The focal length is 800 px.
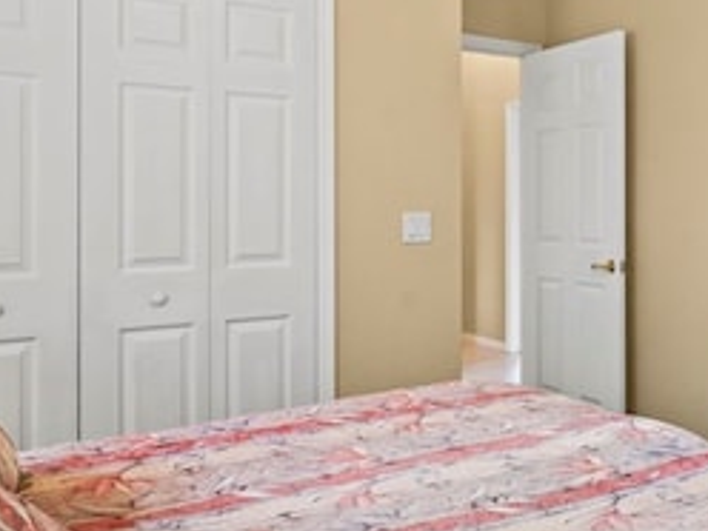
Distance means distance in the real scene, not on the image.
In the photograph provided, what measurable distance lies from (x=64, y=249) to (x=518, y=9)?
8.30 ft

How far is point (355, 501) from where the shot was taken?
154cm

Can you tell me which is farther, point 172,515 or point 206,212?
point 206,212

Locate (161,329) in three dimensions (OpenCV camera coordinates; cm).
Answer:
(-64, 21, 320)

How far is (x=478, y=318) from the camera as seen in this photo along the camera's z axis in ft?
24.0

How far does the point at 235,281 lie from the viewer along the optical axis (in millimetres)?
3286

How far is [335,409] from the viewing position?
224 centimetres

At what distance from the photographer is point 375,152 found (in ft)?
11.3

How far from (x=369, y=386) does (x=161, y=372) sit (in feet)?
2.64

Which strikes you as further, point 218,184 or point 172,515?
point 218,184

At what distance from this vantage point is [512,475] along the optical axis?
1.60m

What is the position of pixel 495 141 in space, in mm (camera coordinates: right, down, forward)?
(1255, -1099, 6903)

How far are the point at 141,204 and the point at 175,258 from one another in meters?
0.23

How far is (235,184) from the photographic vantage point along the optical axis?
3252mm

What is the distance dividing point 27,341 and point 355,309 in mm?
1131

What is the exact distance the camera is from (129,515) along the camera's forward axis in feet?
5.25

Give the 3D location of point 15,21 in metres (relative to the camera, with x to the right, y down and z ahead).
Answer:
(-1.05, -0.81, 2.93)

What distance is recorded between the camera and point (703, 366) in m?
3.38

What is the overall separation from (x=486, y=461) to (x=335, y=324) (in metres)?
1.77

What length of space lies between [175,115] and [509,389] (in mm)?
1634
